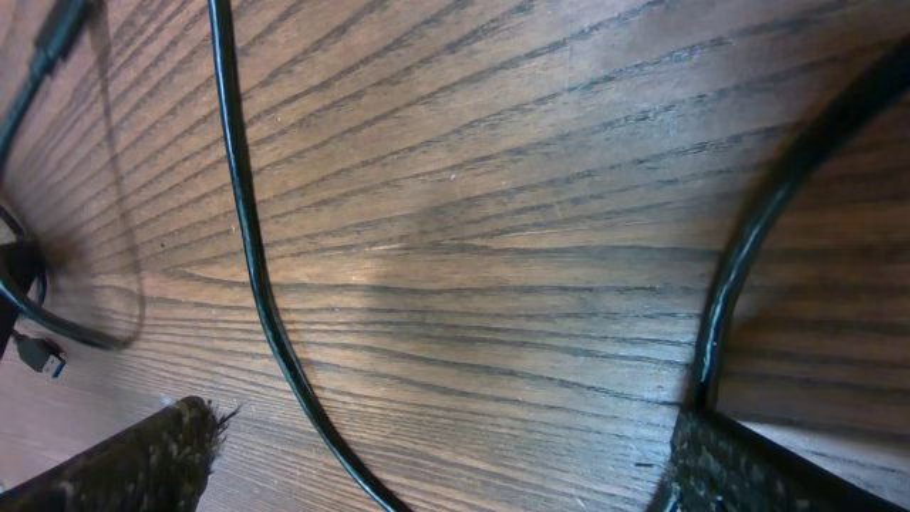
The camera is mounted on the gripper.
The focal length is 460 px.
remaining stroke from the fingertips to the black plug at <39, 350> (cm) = 19.0
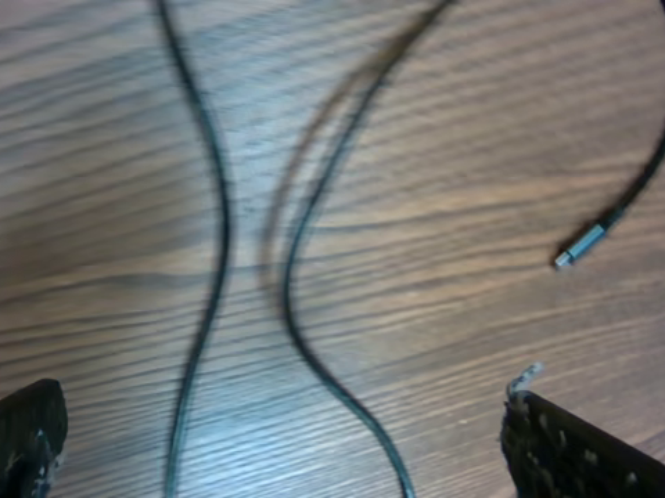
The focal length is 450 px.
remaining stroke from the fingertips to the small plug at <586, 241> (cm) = 13.4
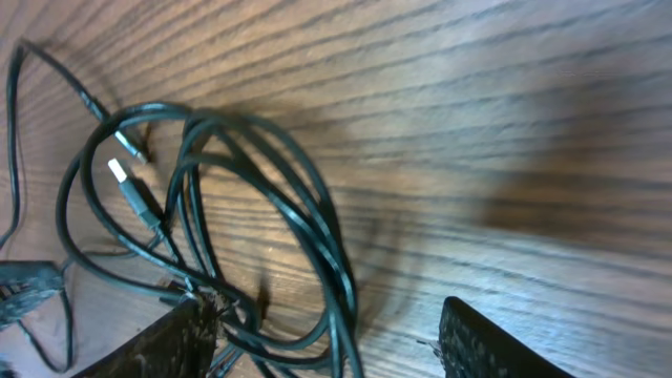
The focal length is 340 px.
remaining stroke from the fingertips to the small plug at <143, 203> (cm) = 8.9
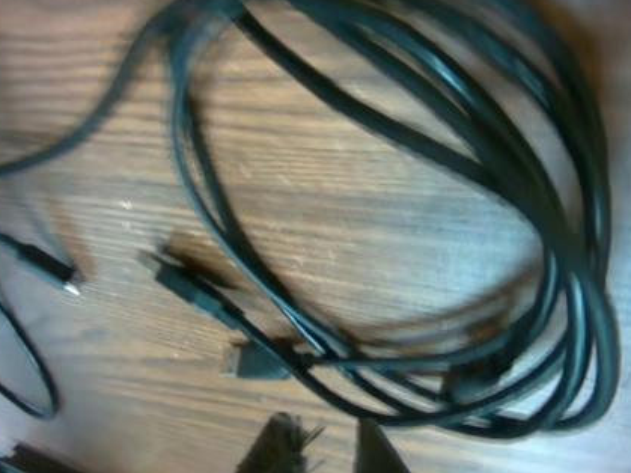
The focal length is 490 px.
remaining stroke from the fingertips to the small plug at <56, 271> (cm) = 13.4
